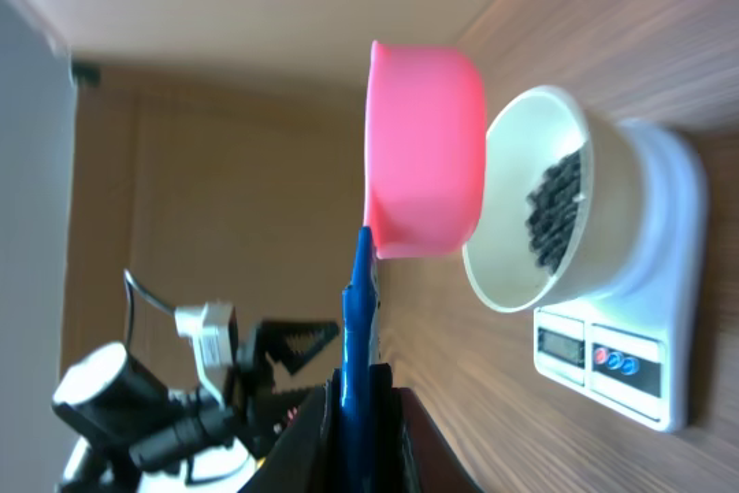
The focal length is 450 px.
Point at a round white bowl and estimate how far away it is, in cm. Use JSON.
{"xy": [543, 128], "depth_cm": 36.6}
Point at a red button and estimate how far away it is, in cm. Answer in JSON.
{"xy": [602, 354], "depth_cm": 34.2}
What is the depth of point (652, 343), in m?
0.30
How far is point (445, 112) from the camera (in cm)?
13.4
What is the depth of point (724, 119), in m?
0.28
